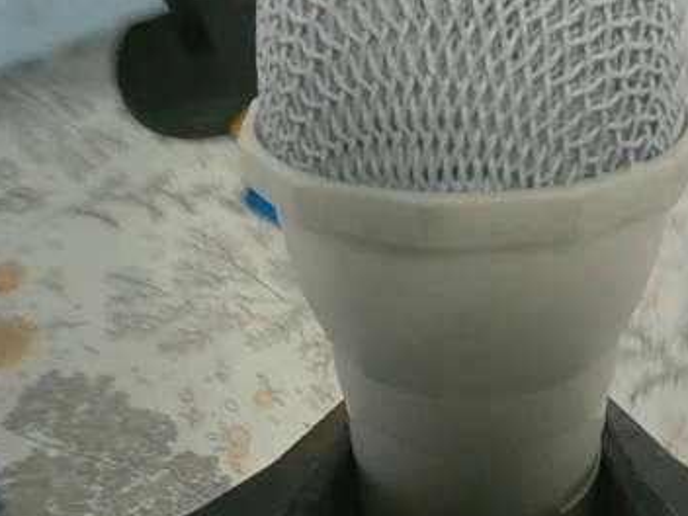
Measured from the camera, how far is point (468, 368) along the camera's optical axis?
8.6cm

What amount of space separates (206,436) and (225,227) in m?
0.123

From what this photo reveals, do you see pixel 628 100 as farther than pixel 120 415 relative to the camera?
No

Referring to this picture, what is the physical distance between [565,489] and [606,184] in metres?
0.045

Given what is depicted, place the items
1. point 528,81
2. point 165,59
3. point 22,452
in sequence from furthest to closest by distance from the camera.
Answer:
point 165,59
point 22,452
point 528,81

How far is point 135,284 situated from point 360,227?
0.437 metres

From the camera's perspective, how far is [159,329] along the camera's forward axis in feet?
1.596

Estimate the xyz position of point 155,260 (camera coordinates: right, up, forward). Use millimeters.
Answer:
(-104, -3, 505)

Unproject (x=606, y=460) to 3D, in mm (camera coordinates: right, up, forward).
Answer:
(34, -26, 105)

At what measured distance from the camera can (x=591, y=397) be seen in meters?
0.095

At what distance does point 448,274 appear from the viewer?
79 millimetres

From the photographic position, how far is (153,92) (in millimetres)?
535

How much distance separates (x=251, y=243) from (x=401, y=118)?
1.414 feet

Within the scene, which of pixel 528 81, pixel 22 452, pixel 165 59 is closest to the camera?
pixel 528 81

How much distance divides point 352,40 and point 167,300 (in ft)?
1.411

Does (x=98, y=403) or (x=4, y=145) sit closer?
(x=98, y=403)

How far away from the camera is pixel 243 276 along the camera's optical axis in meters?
0.495

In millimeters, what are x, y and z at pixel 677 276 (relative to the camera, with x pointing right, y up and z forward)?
(194, -10, 469)

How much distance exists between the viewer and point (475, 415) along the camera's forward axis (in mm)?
92

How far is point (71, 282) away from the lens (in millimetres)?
504

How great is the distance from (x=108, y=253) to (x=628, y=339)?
299 millimetres

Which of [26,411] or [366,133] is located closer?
[366,133]

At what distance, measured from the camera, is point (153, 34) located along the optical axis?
54.9 cm
